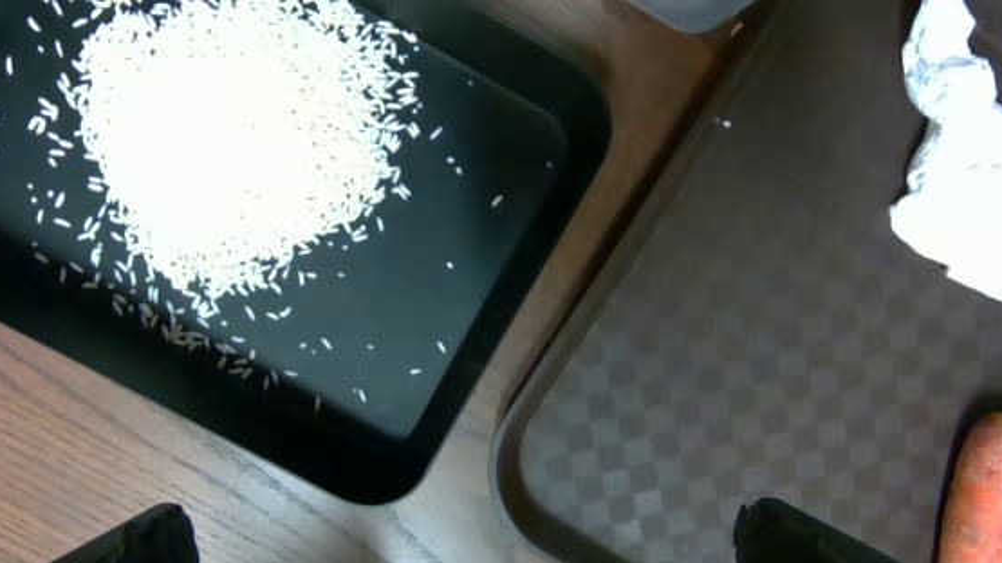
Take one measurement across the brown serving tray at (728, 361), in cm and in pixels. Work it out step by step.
Real span ≈ 17.4 cm
Edge pixels: (637, 219), (956, 425)
Span in pixels = √((956 − 637)² + (425 − 219)²) = 380 px
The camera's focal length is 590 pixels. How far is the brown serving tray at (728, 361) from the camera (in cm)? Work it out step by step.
Depth = focal length × real span ÷ span in pixels = 590 × 17.4 ÷ 380 = 27.0 cm
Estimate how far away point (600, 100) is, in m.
0.239
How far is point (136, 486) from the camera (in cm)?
27.5
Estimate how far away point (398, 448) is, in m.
0.266
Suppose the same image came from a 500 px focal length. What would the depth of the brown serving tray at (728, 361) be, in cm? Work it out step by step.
Depth = focal length × real span ÷ span in pixels = 500 × 17.4 ÷ 380 = 22.9 cm
